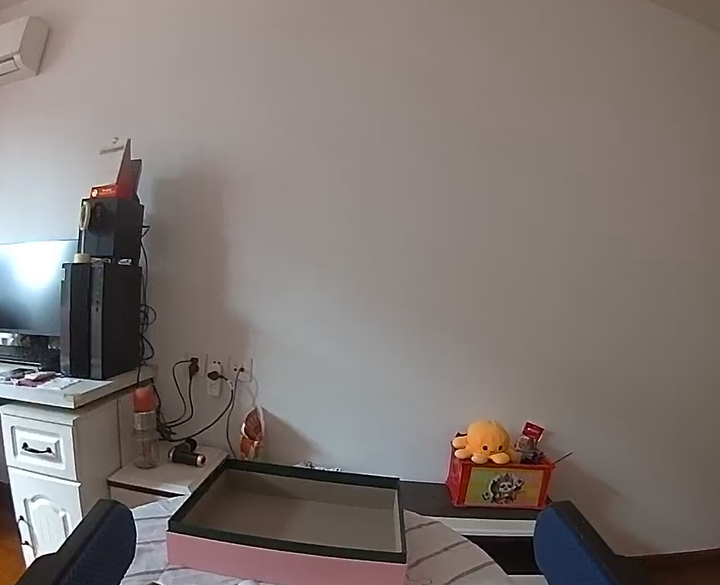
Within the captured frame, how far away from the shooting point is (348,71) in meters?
1.674

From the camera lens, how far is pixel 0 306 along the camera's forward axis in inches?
59.45

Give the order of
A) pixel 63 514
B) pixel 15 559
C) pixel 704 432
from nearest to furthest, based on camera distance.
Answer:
pixel 63 514 → pixel 15 559 → pixel 704 432

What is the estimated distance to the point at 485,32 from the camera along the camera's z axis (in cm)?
167.6

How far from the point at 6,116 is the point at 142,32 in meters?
0.777

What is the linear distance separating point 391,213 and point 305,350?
0.558m

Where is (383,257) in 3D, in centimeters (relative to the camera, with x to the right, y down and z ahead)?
(8.1, -12.2, 164.0)

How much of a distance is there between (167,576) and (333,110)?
5.199 ft

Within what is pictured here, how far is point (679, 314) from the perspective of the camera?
160.8 centimetres

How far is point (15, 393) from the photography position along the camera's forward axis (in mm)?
1097

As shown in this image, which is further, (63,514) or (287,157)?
(287,157)

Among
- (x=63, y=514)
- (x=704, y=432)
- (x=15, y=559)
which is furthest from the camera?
(x=704, y=432)

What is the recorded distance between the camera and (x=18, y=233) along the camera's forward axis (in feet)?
5.508

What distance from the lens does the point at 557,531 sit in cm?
9.2

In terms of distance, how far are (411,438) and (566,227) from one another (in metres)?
0.953

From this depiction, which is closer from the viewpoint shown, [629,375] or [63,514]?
[63,514]

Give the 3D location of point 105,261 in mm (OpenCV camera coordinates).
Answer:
(-786, -122, 1342)

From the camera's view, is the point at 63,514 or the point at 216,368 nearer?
the point at 63,514

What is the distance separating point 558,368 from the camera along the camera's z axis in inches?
63.47

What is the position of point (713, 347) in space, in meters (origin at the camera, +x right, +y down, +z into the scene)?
(1.489, 0.160, 1.597)

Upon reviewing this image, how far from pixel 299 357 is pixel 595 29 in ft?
6.141

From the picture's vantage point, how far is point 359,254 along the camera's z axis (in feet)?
5.385

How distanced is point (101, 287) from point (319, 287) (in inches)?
28.45
